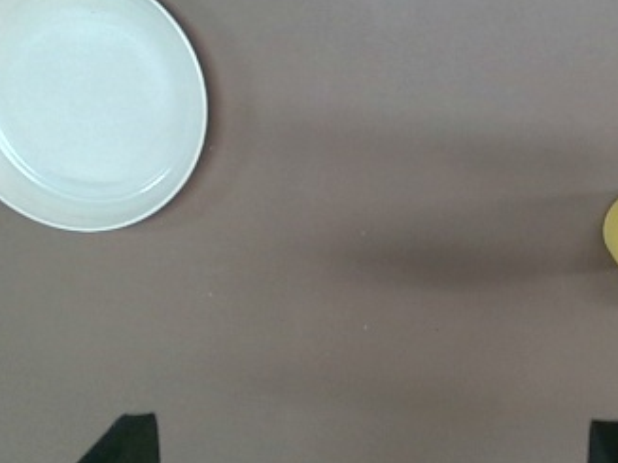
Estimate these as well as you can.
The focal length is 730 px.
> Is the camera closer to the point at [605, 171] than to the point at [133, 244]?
Yes.
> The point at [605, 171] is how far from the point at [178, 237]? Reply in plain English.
Somewhere around 33.6 centimetres.
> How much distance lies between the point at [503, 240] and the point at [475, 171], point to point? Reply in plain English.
Roughly 6.0 centimetres in a straight line.
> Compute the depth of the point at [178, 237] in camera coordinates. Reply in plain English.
About 60.2 centimetres from the camera.
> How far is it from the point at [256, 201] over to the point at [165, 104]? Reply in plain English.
Close to 9.9 centimetres.
